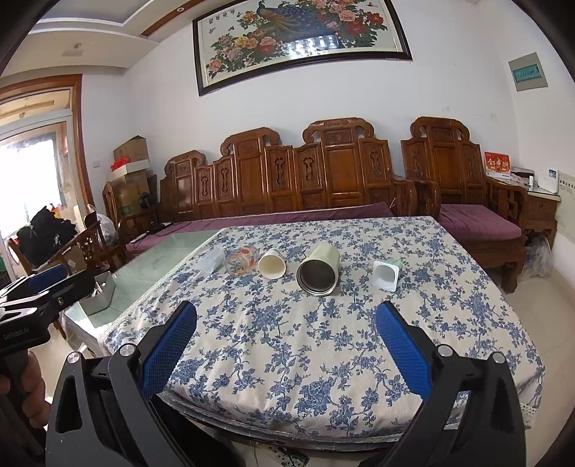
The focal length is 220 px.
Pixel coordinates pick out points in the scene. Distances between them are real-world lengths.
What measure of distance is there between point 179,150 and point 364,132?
168.3cm

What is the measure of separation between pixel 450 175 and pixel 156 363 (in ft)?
5.827

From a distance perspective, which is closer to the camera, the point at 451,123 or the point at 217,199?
the point at 451,123

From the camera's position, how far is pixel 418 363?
66 millimetres

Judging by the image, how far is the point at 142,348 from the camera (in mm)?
70

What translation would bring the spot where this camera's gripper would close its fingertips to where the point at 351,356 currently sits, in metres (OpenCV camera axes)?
(0.106, 0.150, 0.188)

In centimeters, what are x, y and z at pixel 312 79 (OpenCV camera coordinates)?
(20.0, -123.7, 134.0)

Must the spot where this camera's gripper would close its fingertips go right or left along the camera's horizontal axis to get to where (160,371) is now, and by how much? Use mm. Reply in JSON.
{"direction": "left", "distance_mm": 54}

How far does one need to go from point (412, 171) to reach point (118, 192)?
2532mm

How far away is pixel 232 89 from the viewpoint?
1510 millimetres

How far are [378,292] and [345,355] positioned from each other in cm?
18.7

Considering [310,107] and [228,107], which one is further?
[228,107]

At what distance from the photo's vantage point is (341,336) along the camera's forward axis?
0.363m

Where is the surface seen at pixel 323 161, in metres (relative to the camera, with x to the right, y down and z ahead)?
(0.270, -0.579, 1.511)

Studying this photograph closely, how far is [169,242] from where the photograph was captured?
3.461ft

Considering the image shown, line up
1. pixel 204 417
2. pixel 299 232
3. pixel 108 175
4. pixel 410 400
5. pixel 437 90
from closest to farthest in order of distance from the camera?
pixel 410 400, pixel 204 417, pixel 299 232, pixel 437 90, pixel 108 175

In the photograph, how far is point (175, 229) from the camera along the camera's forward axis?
1734 mm

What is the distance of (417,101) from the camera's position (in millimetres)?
1182

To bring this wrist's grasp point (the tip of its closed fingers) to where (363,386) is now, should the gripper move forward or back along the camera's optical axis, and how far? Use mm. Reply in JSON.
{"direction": "forward", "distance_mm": 129}

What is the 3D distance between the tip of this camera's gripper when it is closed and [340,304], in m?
0.350

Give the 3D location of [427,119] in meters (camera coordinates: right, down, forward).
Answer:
(1.023, -0.891, 1.182)

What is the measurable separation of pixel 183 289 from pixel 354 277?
477 millimetres

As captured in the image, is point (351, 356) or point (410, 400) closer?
point (410, 400)

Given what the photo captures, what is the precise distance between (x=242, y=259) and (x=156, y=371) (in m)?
0.658

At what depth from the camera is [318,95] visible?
1.384 metres

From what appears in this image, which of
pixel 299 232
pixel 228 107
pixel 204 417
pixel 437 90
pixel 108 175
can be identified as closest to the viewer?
pixel 204 417

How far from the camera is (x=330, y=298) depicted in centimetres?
46.8
